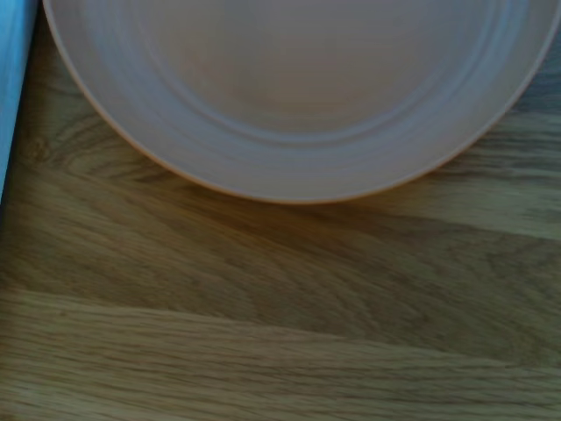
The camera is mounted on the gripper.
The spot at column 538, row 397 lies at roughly 8 in from the camera.
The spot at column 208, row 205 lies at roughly 9 in from the camera.
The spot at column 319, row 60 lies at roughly 9 in from the camera.
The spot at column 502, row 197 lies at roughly 9 in from the camera.
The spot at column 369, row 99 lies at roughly 9 in from the camera.
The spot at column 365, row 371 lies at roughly 9 in from the camera.
